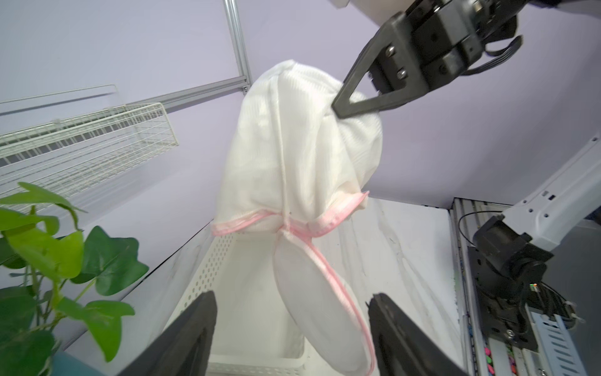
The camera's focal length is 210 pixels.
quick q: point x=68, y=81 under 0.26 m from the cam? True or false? false
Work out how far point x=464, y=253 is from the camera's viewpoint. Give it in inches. 20.0
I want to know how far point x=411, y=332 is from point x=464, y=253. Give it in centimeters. 58.1
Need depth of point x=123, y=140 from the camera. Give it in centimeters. 48.6
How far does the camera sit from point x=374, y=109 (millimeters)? 192
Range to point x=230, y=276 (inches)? 21.1
